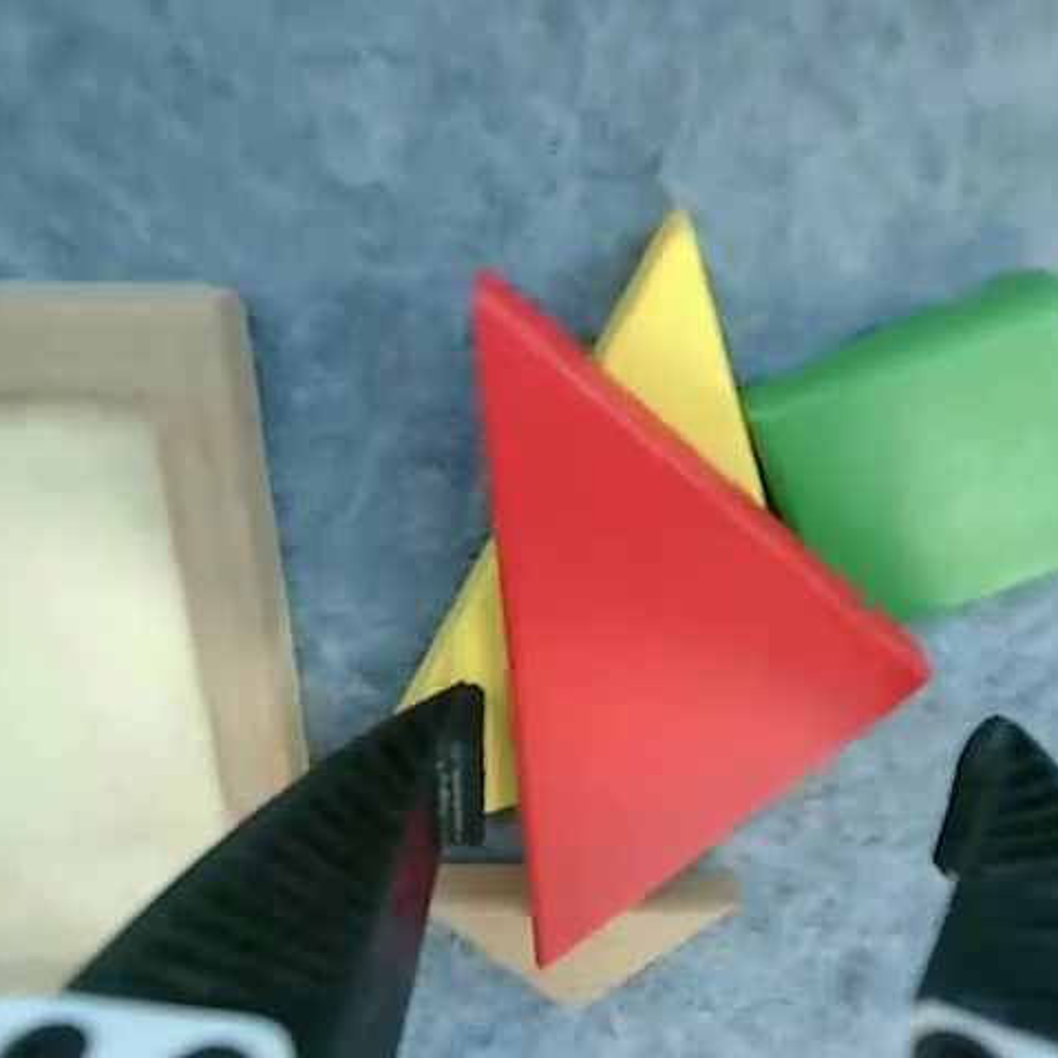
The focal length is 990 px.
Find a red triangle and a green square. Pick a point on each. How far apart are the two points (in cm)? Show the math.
Red triangle: at (694, 661), depth ≈ 10.8 cm
Green square: at (930, 456), depth ≈ 11.0 cm
Gap across the image ≈ 3.5 cm
Depth gap = 11.0 - 10.8 = 0.2 cm
Total distance = √(gap across the image² + depth gap²) = √(3.5² + 0.2²) = 3.5 cm
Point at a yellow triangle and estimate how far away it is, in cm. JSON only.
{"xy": [661, 345], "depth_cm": 10.4}
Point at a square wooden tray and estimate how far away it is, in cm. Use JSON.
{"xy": [58, 703], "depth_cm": 13.6}
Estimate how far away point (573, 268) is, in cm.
11.0
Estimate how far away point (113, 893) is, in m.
0.15
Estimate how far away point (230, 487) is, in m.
0.11
